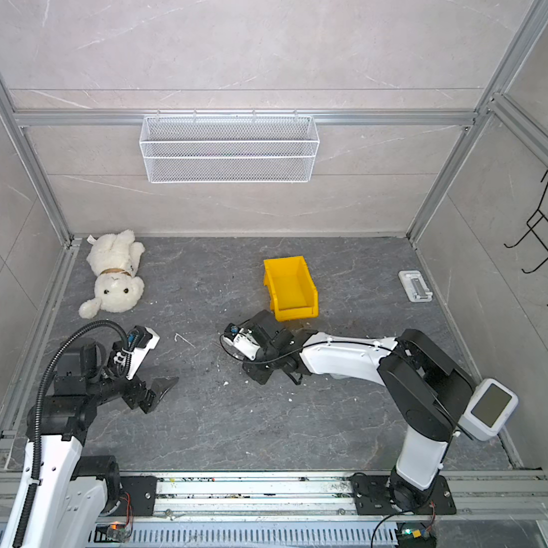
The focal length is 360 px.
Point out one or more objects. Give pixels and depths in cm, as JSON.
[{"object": "small white plastic tray", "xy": [412, 281], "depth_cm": 109.7}, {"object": "small metal hex key", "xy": [185, 339], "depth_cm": 98.8}]
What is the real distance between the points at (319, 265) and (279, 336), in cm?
48.0
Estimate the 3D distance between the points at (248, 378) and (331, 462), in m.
0.257
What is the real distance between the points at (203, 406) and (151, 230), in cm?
64.4
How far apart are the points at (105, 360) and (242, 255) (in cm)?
64.7
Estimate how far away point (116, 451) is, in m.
0.811
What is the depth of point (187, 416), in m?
0.859
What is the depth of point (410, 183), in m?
1.115
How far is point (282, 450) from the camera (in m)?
0.812
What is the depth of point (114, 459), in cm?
69.8
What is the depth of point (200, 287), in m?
1.100
